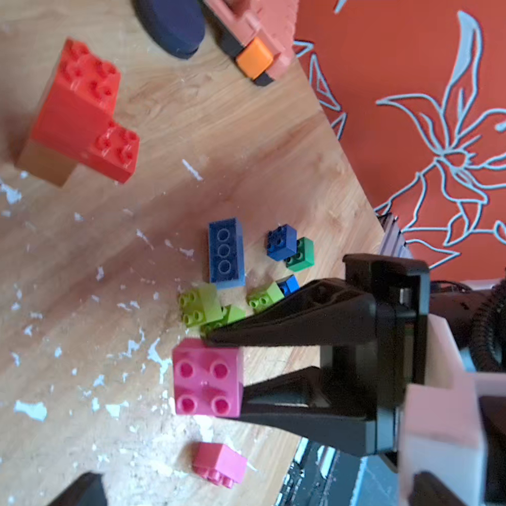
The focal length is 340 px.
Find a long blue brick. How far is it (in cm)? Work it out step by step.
Position in the image: (226, 253)
Endpoints: (226, 219), (226, 288)
Apparent size = 288 − 219 = 69 px
True size ≈ 6.9 cm
Depth = focal length × true size / apparent size = 340 × 6.9 / 69 = 34.0 cm
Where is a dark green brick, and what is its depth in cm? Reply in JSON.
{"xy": [301, 254], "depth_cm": 43.0}
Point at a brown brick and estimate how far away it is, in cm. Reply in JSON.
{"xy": [46, 161], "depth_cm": 24.0}
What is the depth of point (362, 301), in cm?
16.9
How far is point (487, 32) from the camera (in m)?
0.54
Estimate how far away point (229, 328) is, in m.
0.17
